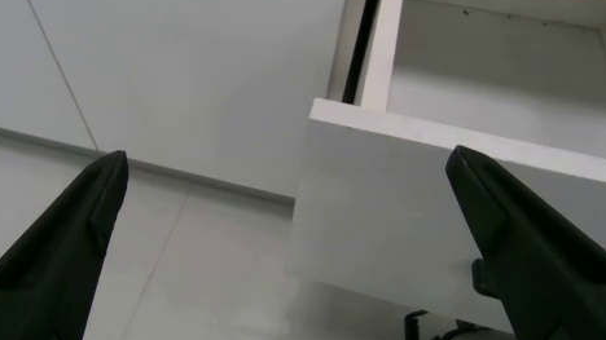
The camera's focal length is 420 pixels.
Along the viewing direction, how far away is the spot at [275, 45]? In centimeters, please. 48.1
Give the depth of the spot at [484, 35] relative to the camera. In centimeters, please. 57.6
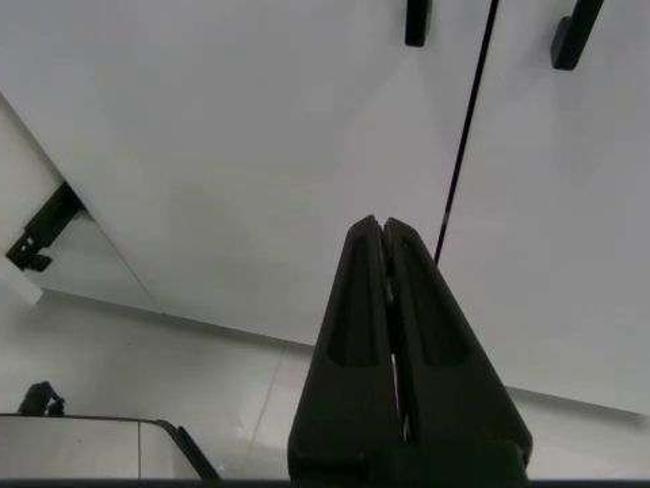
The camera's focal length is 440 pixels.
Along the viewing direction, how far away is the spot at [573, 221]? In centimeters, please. 32.5
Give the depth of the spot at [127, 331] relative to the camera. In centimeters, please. 79.5
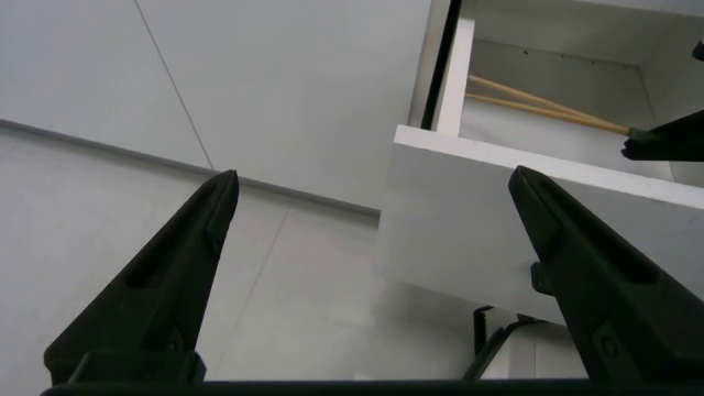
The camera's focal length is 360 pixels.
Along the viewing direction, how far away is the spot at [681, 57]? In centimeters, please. 46.0
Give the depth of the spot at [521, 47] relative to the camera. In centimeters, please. 56.5
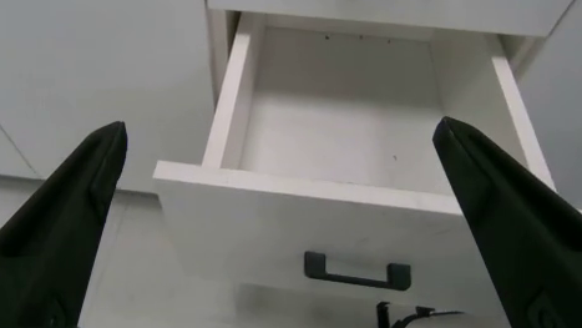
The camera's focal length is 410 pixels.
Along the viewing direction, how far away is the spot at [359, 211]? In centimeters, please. 32.1
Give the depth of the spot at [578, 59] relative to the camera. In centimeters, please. 46.8
